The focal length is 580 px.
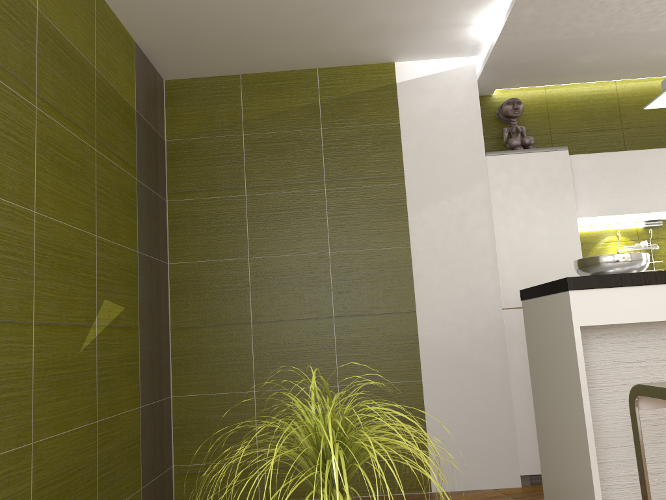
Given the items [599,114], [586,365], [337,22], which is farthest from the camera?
[599,114]

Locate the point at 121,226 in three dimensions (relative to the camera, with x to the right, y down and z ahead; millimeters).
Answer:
(-1097, -120, 2989)

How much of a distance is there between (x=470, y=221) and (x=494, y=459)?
1.46 meters

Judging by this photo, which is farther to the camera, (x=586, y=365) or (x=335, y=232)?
(x=335, y=232)

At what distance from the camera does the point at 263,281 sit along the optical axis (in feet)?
12.1

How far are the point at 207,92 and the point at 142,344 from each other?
5.71 feet

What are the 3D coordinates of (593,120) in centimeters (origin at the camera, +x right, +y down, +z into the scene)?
(192, -96, 425)

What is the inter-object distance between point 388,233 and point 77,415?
2.09m

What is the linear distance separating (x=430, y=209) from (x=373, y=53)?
108 centimetres

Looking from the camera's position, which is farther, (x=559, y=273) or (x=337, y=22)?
(x=559, y=273)

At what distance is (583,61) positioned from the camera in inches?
152

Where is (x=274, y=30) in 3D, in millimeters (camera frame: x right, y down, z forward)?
(-341, -1284, 3375)

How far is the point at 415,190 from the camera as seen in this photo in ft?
12.3

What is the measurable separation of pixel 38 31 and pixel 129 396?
1747 mm

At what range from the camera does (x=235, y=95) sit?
3876mm

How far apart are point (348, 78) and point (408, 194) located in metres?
0.89

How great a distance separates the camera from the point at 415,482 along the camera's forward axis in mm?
3472

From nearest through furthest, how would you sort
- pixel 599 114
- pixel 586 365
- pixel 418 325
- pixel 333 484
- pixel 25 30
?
pixel 333 484 → pixel 25 30 → pixel 586 365 → pixel 418 325 → pixel 599 114

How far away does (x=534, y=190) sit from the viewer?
3.71 metres

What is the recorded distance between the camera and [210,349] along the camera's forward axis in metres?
3.63

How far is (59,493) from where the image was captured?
220 centimetres

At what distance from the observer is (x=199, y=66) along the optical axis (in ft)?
12.3

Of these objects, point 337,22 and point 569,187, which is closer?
point 337,22
